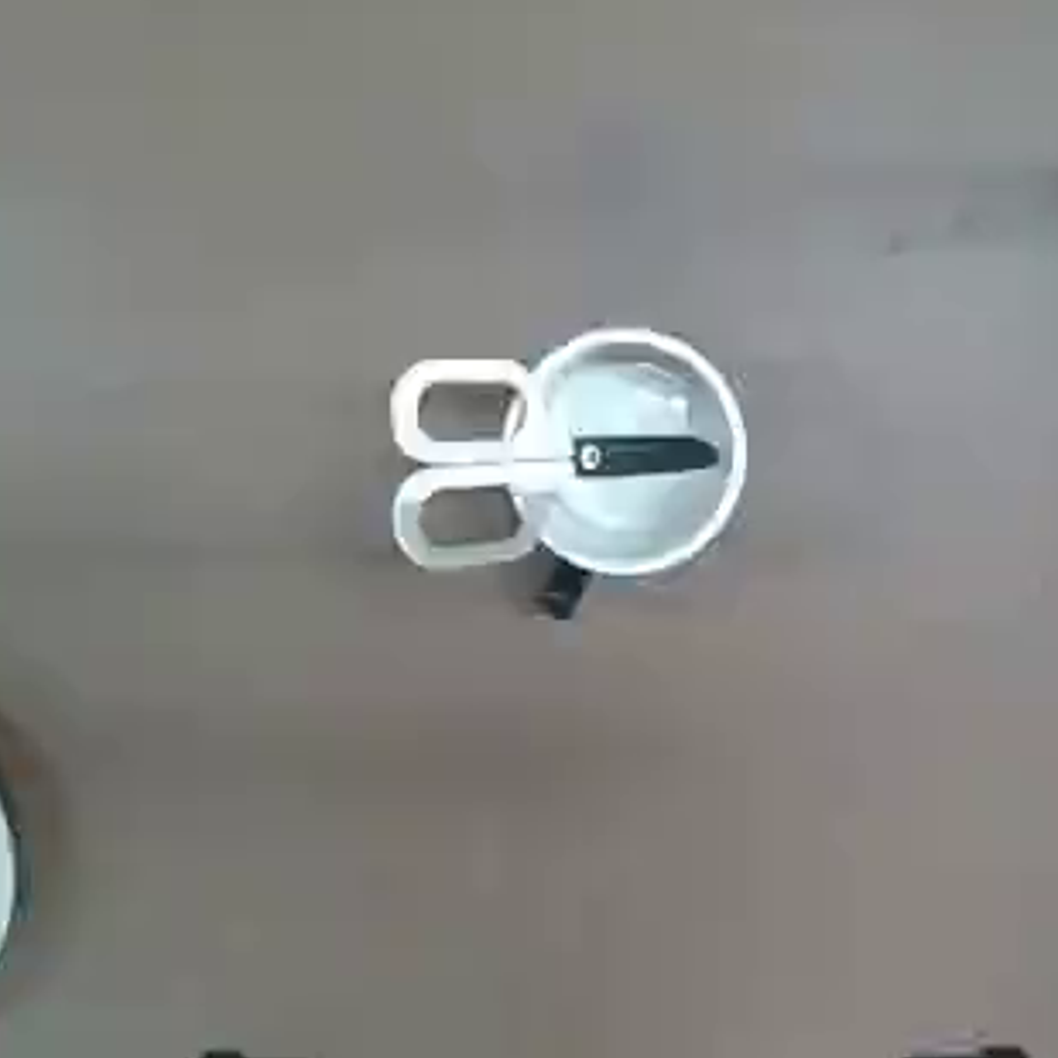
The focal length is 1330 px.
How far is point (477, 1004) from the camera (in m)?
0.659
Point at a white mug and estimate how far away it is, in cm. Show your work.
Position in the image: (618, 381)
Opposite edges: (568, 344), (568, 563)
Span in pixels = 563 - 344 = 219 px
Actual span ≈ 8.6 cm
Distance from the camera = focal length * actual span / span in pixels = 1330 * 8.6 / 219 = 52.2 cm
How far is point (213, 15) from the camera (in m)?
0.567
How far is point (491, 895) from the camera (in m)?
0.647
